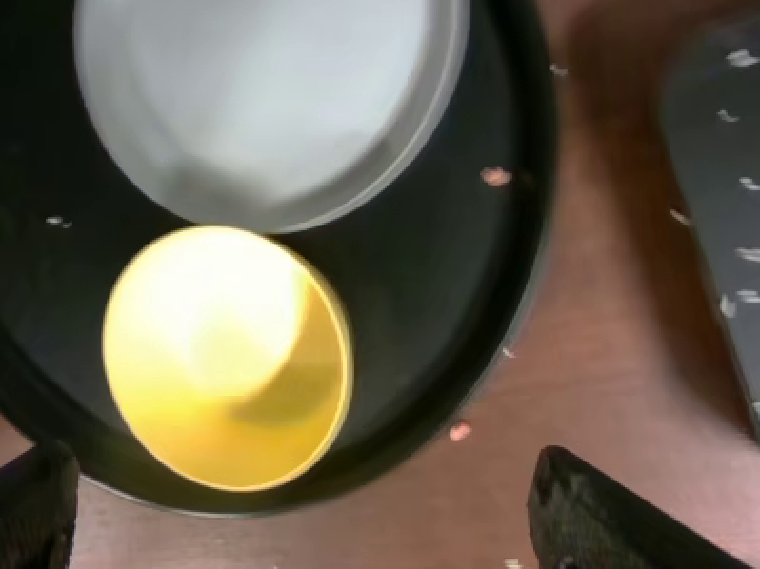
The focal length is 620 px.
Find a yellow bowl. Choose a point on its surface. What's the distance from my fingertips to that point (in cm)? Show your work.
Where the fingertips would meet: pixel (298, 476), depth ≈ 9.5 cm
Yellow bowl: pixel (225, 339), depth ≈ 31.2 cm
Forward = object depth - fingertip depth = 31.2 - 9.5 = 21.7 cm
Right of the fingertips ≈ -3.7 cm
Down from the fingertips ≈ 1.1 cm
Straight-line distance = √(forward² + right² + down²) = √(21.7² + (-3.7)² + 1.1²) = 22.0 cm
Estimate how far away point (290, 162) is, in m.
0.298
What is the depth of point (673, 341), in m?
0.257
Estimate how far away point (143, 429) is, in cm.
29.9
